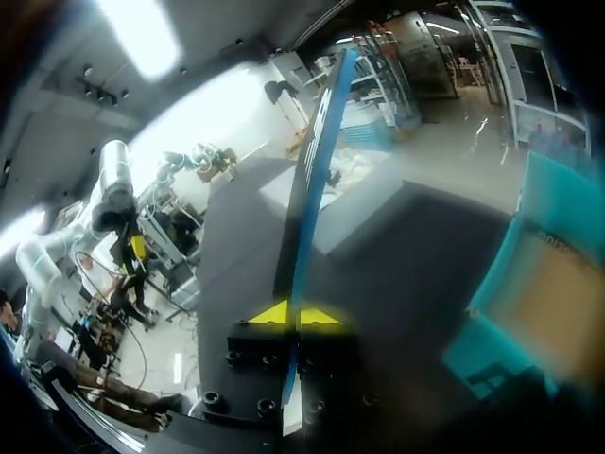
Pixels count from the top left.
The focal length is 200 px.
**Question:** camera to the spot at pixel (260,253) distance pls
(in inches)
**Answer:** 22.7 in.

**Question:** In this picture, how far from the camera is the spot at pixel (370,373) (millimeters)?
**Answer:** 206 mm.

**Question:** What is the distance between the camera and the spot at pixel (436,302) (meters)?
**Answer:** 0.228 m.

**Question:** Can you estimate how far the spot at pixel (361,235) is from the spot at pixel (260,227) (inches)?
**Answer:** 15.4 in.

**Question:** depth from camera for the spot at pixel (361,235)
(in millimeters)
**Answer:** 421 mm.

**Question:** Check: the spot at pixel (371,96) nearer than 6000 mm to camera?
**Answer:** Yep.

